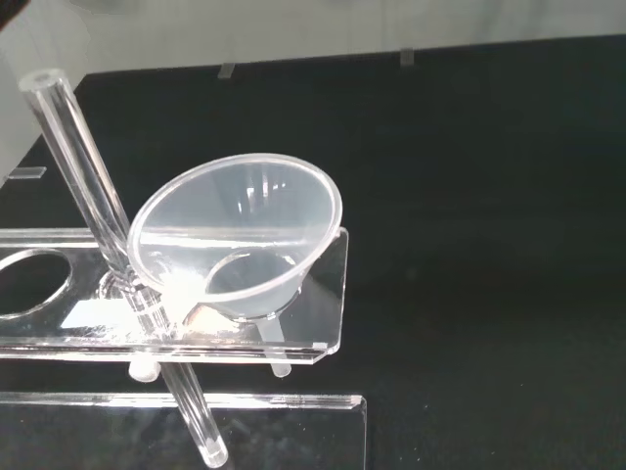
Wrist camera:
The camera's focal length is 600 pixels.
At which pixel can you see the funnel, and how far away, in metres? Not visible? Then just say null. [236, 240], 0.28 m
